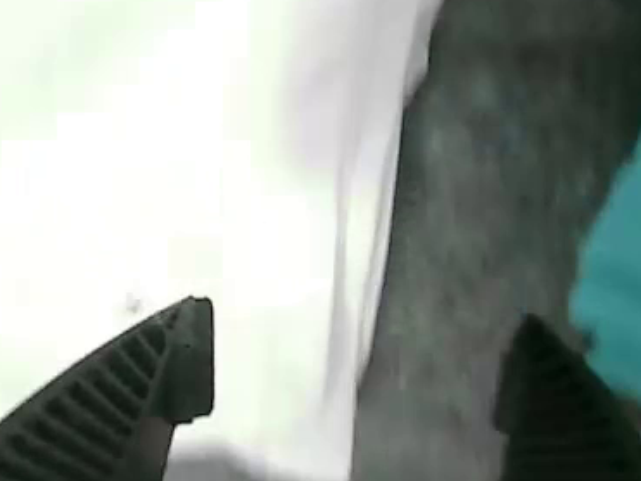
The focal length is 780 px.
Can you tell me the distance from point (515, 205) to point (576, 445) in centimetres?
9.3

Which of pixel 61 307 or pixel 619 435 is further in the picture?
pixel 61 307

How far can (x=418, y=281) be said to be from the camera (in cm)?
19.1

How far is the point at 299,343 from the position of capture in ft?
0.640

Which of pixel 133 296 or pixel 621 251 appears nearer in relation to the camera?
pixel 621 251

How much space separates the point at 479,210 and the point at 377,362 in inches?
1.79

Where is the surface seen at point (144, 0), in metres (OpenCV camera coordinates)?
(-0.039, -0.053, 0.168)

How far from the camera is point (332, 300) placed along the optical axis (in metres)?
0.192

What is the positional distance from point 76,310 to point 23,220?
0.085 feet

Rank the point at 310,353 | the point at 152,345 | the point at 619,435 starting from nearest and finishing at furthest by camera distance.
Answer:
1. the point at 619,435
2. the point at 152,345
3. the point at 310,353

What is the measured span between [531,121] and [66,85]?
106 mm

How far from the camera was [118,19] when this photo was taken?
6.67 inches

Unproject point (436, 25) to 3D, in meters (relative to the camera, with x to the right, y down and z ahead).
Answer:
(0.026, -0.048, 0.172)

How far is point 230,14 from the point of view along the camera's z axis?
0.557 feet

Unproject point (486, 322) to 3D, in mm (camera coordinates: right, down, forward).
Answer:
(40, 20, 194)

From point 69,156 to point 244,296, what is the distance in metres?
0.054

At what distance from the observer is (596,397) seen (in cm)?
10.6

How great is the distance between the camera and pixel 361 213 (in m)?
0.185

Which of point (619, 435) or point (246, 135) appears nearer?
point (619, 435)

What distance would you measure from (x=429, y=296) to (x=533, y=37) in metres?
0.065

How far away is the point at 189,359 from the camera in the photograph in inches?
4.78

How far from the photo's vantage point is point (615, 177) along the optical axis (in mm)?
184

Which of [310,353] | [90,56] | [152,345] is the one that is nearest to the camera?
[152,345]
